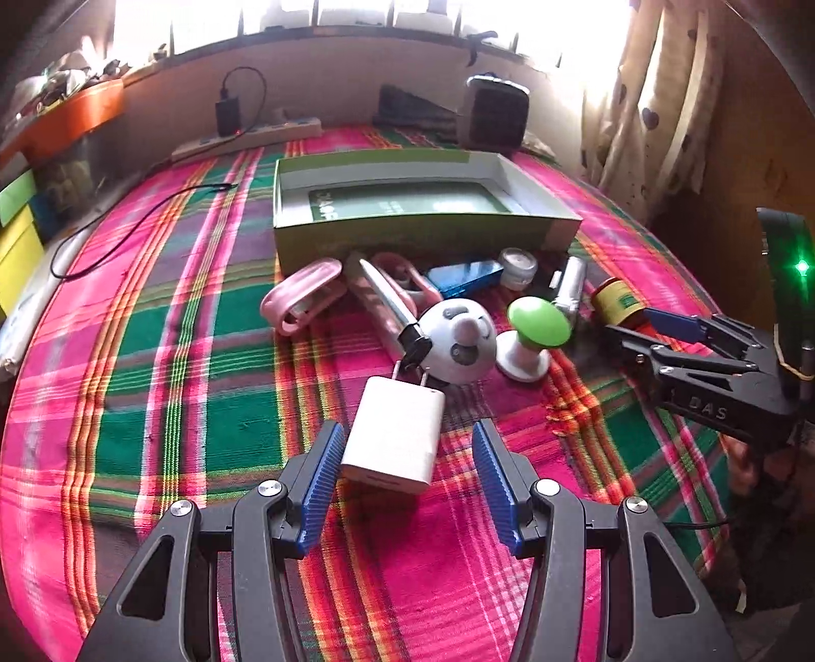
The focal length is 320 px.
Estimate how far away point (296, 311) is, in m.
0.158
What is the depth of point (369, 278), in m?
0.165
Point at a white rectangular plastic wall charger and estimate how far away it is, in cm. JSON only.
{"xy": [391, 444], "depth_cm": 10.3}
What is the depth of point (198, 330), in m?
0.153
